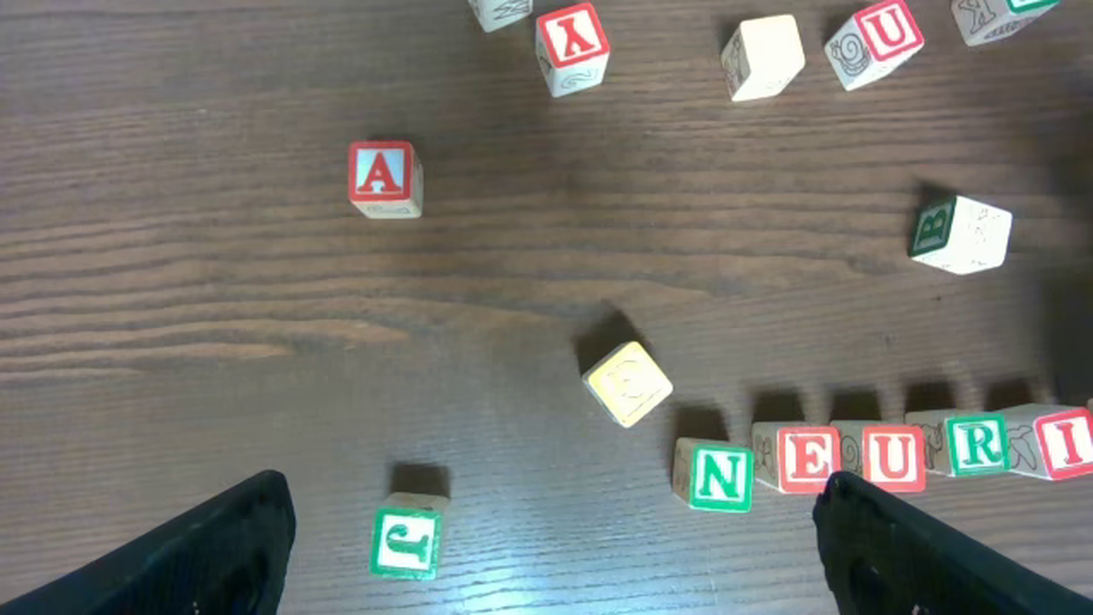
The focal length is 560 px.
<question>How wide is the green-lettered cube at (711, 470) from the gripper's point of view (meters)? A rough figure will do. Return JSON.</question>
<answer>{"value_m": 0.04}</answer>
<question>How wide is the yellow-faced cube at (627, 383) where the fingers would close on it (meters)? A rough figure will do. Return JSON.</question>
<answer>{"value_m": 0.03}</answer>
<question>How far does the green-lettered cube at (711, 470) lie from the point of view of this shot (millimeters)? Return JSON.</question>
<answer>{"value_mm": 257}</answer>
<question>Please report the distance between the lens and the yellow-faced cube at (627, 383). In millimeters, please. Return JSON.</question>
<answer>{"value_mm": 260}</answer>
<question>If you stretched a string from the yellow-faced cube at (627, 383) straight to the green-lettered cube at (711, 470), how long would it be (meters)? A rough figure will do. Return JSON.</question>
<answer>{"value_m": 0.06}</answer>
